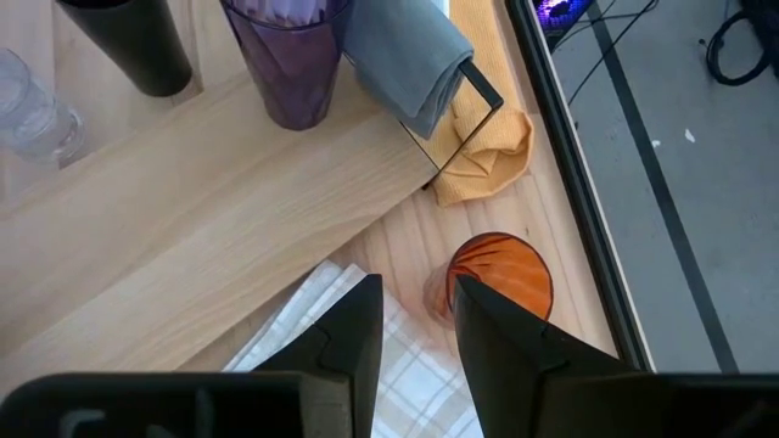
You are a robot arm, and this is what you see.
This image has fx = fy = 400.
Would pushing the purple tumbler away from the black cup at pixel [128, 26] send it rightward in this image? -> yes
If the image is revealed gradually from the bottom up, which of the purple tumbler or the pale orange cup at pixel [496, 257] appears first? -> the pale orange cup
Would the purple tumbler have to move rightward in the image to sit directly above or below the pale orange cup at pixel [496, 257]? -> yes
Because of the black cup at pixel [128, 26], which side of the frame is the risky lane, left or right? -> left
